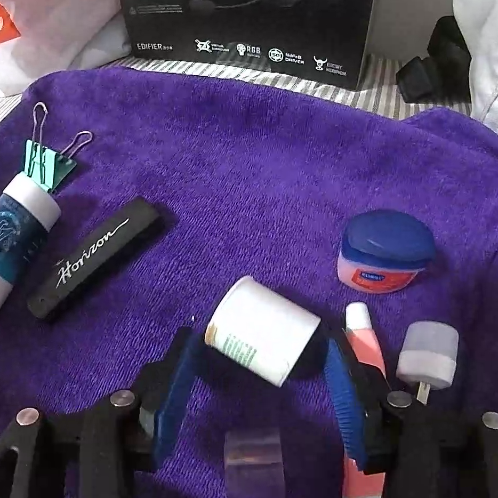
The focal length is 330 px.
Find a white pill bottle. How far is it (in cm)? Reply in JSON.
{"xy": [262, 330], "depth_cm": 10.3}
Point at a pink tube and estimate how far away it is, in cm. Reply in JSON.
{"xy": [363, 484], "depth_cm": 8.8}
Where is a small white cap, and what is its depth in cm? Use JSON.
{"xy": [427, 354], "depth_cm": 10.2}
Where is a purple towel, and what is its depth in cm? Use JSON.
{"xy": [254, 167], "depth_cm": 17.3}
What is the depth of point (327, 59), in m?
0.208
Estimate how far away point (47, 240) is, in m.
0.155
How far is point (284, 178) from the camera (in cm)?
16.8
